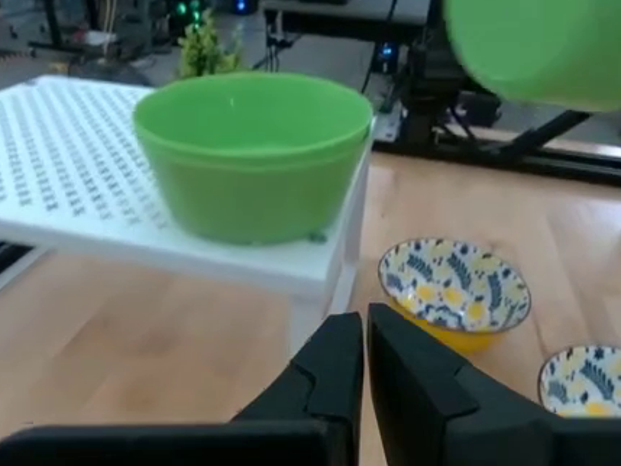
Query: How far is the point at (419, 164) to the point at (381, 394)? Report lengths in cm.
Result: Approximately 65.8 cm
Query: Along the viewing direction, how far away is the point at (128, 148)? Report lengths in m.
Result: Approximately 0.322 m
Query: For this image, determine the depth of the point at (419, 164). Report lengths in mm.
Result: Approximately 716 mm
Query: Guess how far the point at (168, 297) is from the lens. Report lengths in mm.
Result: Approximately 434 mm
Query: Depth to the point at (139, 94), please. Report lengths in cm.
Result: Approximately 41.9 cm
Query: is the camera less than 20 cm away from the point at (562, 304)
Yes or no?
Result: No
